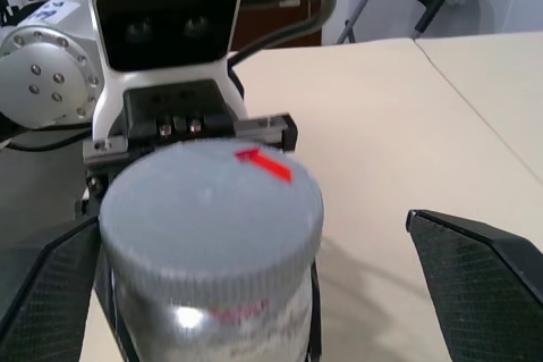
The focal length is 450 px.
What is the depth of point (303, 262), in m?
0.088
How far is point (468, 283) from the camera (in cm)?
7.9
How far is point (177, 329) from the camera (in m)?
0.085
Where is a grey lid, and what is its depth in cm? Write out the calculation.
Location: (204, 230)
Opposite edges: (100, 223), (322, 223)
Span in the image = 322 - 100 = 222 px
Physical span ≈ 4.5 cm
Distance = focal length × physical span / span in the image = 450 × 4.5 / 222 = 9.1 cm
